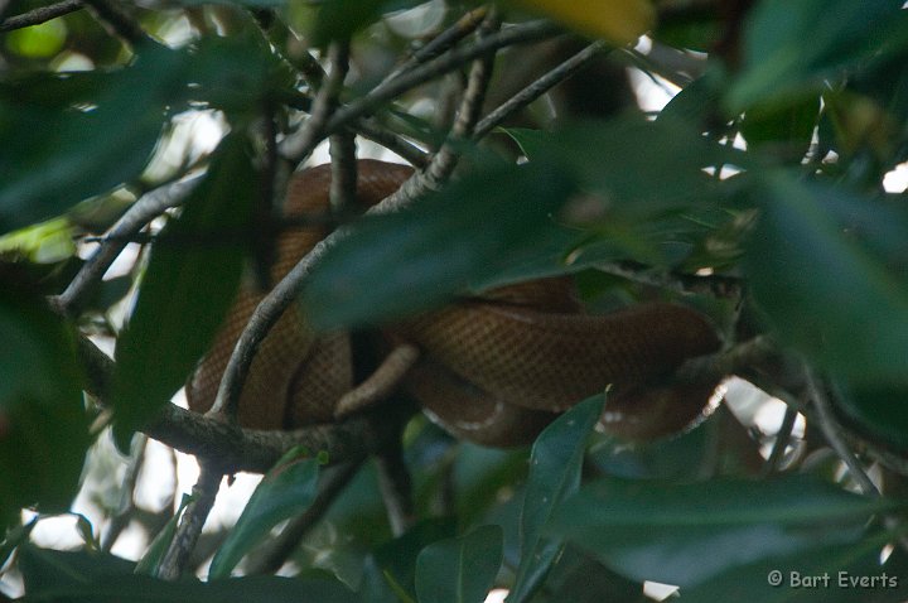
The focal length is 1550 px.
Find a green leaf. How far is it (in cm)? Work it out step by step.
Location: (709, 522)
Endpoints: (550, 530), (901, 505)
Span in pixels = √((901 - 550)² + (530 - 505)²) = 352 px
Physical span ≈ 16.0 cm
Distance = focal length · physical span / span in pixels = 1550 · 16.0 / 352 = 70.5 cm
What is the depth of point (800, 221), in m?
0.593
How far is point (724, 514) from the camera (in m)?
0.709
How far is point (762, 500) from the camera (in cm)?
71.3
